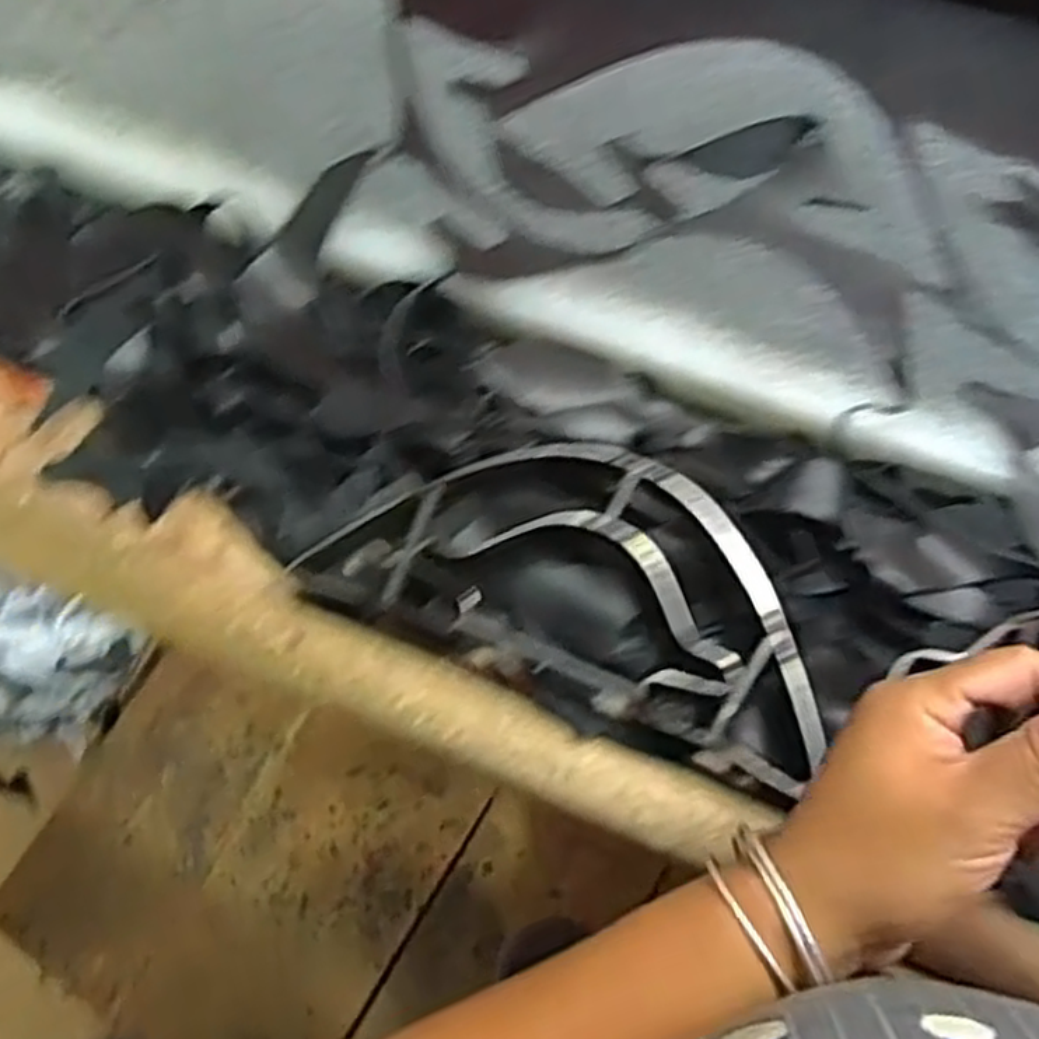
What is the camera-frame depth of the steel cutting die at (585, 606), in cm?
48.1
